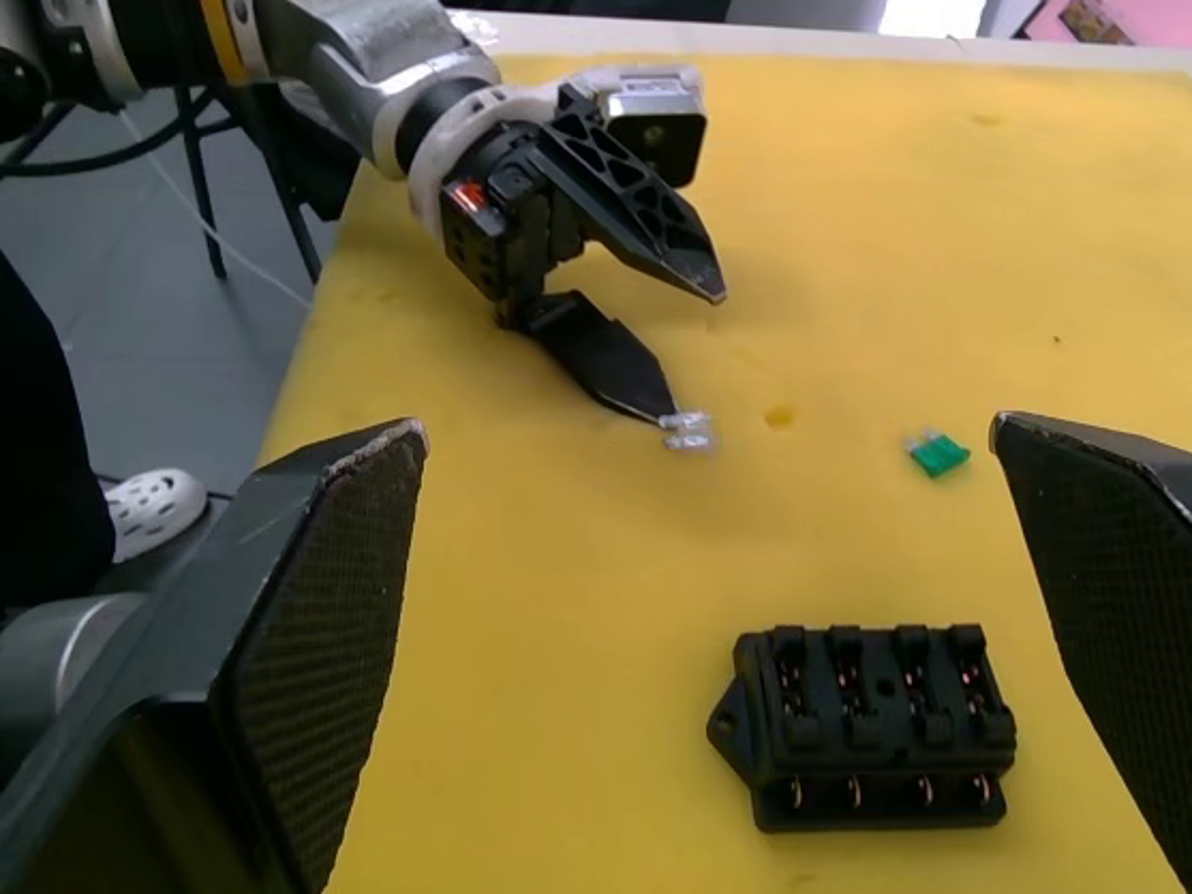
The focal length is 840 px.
- If the robot picked up the green fuse and set it down at the black fuse box at (854, 728), would the object move farther from the camera or closer to the camera?
= closer
- To reach the green fuse, which vertical direction in the picture must the black fuse box at (854, 728) travel?
= up
- Is the black fuse box at (854, 728) too broad to fit between fingers with a 0.02 m opening?
= Yep.
